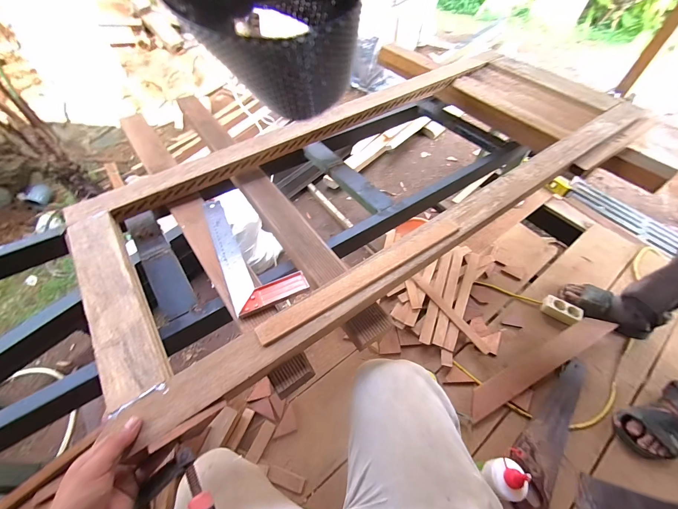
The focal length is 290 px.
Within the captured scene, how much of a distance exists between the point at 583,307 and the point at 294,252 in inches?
38.81

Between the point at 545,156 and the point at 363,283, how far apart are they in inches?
21.30

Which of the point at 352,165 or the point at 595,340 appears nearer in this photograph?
the point at 595,340

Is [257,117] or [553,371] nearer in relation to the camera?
[553,371]

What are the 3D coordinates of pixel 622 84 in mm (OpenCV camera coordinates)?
(1553, -931, 1592)

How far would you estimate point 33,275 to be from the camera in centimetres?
169.6

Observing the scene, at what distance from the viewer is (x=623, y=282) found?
3.407 feet

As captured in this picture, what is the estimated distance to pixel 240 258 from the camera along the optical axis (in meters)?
0.556

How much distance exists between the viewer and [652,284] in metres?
0.800

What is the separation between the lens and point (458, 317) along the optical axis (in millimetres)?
898

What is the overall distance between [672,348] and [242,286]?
126.1 cm

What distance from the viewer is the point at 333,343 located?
89.5 centimetres

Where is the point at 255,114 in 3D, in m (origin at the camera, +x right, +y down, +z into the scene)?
(-0.702, -1.178, 2.453)

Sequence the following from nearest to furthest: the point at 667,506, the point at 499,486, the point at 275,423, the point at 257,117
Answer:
1. the point at 667,506
2. the point at 499,486
3. the point at 275,423
4. the point at 257,117

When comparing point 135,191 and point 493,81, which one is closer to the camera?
point 135,191

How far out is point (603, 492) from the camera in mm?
381

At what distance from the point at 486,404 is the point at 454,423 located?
1.352 ft

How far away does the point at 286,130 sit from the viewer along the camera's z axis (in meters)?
0.752

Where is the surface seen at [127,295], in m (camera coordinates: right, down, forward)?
(-0.328, 0.064, 0.452)

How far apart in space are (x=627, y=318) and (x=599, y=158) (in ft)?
1.759

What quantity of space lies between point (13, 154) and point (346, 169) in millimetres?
2436

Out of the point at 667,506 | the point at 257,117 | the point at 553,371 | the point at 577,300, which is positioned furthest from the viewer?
the point at 257,117

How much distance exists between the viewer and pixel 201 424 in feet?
1.189
